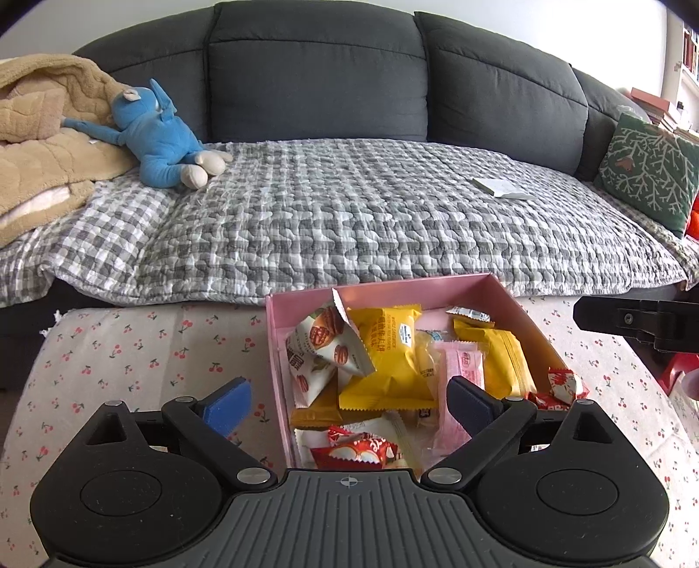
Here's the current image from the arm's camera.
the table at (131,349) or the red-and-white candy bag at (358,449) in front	The red-and-white candy bag
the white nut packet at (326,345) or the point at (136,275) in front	The white nut packet at (326,345)
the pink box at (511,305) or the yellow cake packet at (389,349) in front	The yellow cake packet
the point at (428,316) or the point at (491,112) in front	The point at (428,316)
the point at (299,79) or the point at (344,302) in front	The point at (344,302)
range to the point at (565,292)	39.9 centimeters
